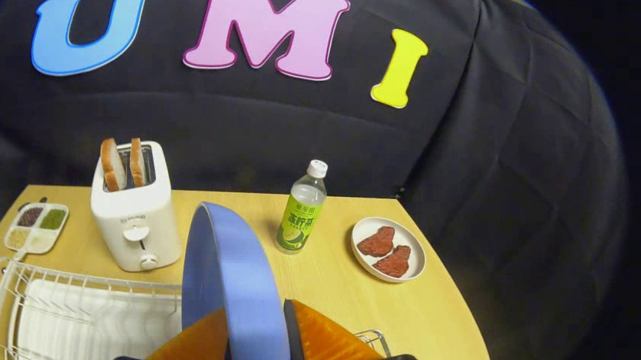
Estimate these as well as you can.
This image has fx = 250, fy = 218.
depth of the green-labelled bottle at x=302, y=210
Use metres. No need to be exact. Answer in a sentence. Seen from the camera, the green-labelled bottle at x=302, y=210 lies at a depth of 0.40 metres.
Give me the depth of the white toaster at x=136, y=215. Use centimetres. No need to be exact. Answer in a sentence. The white toaster at x=136, y=215 has a depth from the camera of 25 centimetres.
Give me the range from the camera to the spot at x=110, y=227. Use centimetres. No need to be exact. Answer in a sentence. The spot at x=110, y=227 is at a depth of 23 centimetres.
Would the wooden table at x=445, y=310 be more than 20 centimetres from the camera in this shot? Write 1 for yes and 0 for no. 1
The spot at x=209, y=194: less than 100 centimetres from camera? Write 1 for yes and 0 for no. 1
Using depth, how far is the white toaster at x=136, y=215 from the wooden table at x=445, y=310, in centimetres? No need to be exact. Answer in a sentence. The actual distance between the white toaster at x=136, y=215 and the wooden table at x=445, y=310 is close to 63 centimetres.
